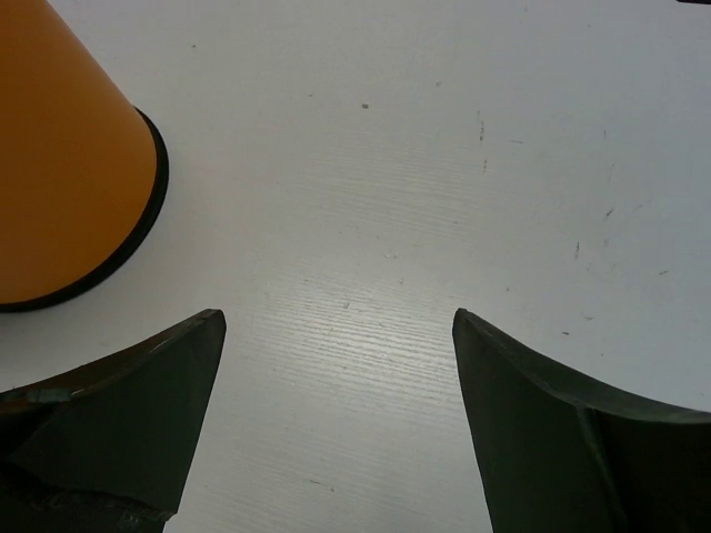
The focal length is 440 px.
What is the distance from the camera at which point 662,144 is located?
366mm

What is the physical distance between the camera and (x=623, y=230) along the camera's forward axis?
342mm

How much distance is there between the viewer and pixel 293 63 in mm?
438

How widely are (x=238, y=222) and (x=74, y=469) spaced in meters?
0.320

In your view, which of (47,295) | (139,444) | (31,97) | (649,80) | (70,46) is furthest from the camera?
(649,80)

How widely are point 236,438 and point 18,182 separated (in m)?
0.222

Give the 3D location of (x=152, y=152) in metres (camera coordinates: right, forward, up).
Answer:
(-0.184, 0.391, 0.109)

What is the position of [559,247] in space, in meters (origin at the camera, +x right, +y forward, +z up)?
(0.161, 0.342, 0.021)

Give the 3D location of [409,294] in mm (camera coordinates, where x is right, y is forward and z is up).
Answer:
(42, 341, -17)

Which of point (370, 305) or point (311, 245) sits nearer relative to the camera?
point (370, 305)

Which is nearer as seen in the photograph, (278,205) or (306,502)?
(306,502)

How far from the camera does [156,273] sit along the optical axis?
1.210 ft

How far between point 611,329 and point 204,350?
297 millimetres

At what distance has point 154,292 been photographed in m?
0.362

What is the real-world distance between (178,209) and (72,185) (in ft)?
0.307

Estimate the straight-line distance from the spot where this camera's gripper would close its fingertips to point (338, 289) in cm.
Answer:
19.9

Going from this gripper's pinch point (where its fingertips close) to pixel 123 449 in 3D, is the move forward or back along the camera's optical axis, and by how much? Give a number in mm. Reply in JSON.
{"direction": "back", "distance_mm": 62}

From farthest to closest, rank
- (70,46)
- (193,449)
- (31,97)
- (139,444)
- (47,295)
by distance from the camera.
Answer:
(47,295) > (70,46) > (31,97) > (193,449) > (139,444)

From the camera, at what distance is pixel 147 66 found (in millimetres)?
457

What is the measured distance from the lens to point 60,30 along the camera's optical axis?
0.289 m

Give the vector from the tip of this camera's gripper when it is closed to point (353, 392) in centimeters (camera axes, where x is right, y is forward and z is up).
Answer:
(0.5, 16.9, -7.1)

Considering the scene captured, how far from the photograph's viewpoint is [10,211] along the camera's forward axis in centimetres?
27.9

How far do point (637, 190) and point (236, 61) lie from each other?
1.302ft

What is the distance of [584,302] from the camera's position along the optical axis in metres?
0.325

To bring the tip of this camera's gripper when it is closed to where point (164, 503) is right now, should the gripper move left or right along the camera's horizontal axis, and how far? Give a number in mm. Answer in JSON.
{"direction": "left", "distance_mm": 41}

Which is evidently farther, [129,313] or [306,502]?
[129,313]

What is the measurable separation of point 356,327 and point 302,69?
27.0cm
